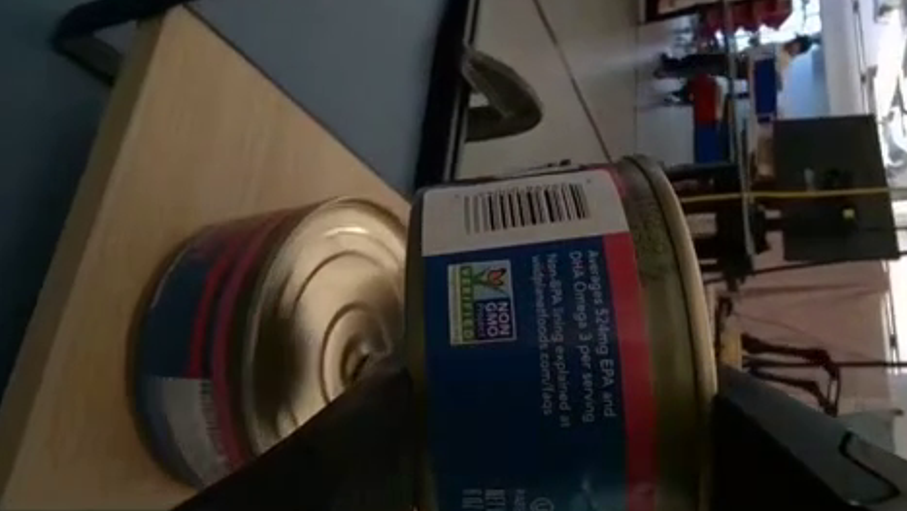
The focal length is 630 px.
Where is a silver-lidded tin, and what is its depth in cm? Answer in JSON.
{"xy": [272, 313], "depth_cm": 14.2}
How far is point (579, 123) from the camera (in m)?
3.91
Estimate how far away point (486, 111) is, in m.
0.44
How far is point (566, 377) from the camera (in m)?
0.09
